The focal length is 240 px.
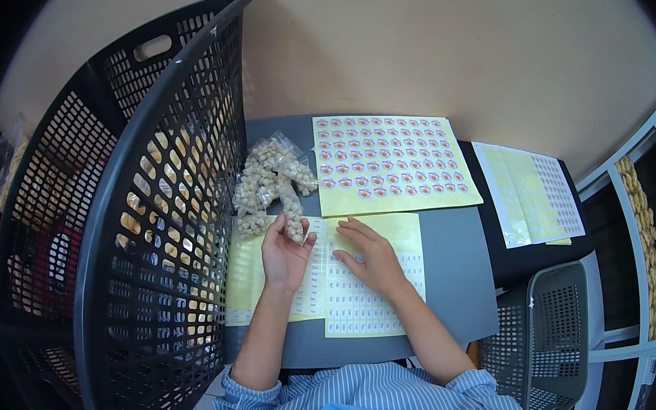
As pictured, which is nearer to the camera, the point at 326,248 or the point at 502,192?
the point at 326,248

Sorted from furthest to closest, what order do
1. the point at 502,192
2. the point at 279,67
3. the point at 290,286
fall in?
the point at 502,192, the point at 279,67, the point at 290,286

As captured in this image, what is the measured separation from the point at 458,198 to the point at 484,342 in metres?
0.631

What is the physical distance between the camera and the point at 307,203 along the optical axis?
42.1 centimetres

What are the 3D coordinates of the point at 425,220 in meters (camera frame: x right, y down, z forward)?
(0.176, 0.027, 0.411)

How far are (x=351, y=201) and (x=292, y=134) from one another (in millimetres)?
203

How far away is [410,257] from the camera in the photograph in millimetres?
380

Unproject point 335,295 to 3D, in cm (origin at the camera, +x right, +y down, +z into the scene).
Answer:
(1.0, 14.0, 35.4)

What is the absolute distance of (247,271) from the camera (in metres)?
0.368

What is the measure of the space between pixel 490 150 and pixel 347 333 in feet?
2.101

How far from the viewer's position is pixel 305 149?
474 mm

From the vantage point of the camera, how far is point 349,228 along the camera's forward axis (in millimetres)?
364

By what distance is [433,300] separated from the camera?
0.350m

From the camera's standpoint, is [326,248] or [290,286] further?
[326,248]

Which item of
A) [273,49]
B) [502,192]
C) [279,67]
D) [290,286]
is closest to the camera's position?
[290,286]

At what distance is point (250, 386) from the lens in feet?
0.788

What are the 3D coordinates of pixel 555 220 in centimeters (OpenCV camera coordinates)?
(70.2, 3.2, 49.2)

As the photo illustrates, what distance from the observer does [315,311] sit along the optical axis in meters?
0.340

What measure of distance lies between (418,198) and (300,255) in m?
0.242

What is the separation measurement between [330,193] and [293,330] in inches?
9.46

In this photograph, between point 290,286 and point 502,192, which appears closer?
point 290,286

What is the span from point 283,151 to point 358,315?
31.0 cm

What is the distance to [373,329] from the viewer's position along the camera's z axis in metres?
0.330
